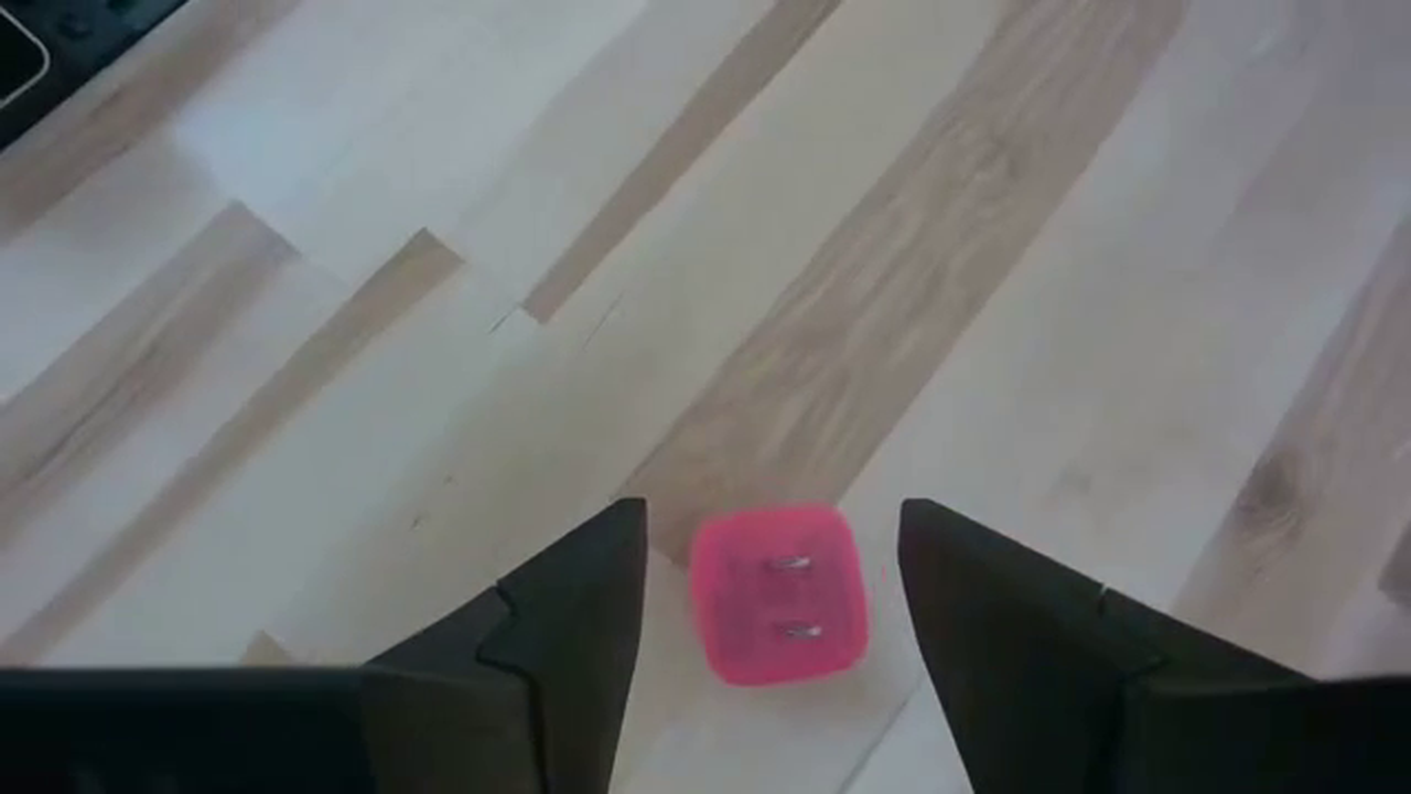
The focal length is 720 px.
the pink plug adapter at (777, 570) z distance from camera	6in
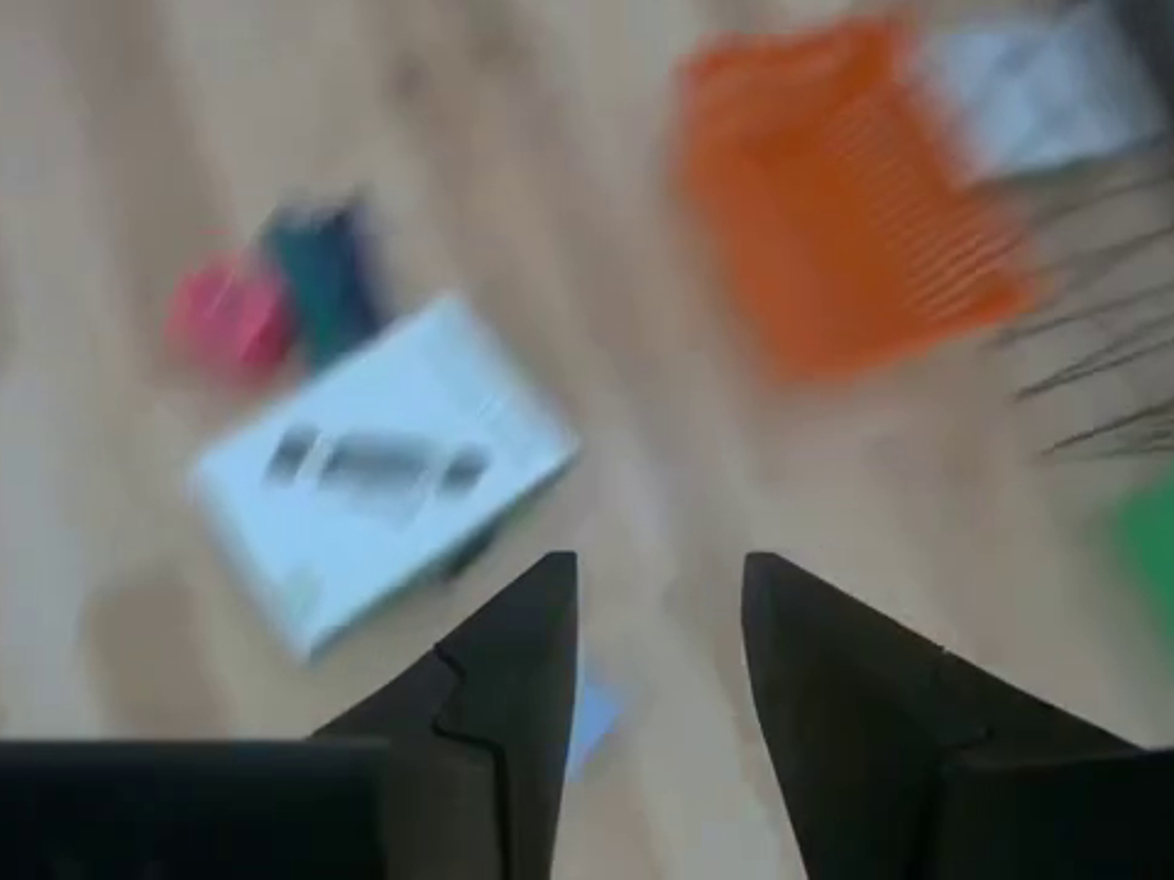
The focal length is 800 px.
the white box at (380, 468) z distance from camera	11in
